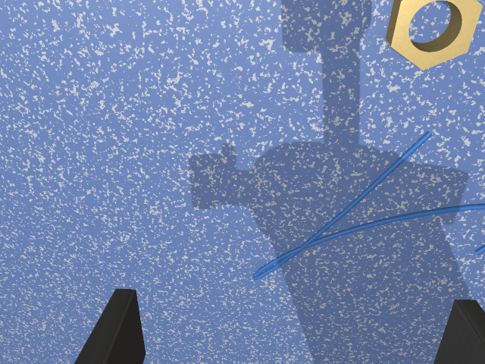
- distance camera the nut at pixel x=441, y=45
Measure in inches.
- roughly 8.3 inches
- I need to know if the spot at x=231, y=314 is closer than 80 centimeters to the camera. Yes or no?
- yes
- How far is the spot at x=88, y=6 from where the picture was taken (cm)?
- roughly 24.5 centimeters
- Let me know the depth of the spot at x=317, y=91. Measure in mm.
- roughly 249 millimeters
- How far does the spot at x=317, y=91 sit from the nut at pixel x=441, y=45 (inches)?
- roughly 2.8 inches
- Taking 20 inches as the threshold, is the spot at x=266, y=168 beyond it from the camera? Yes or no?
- no
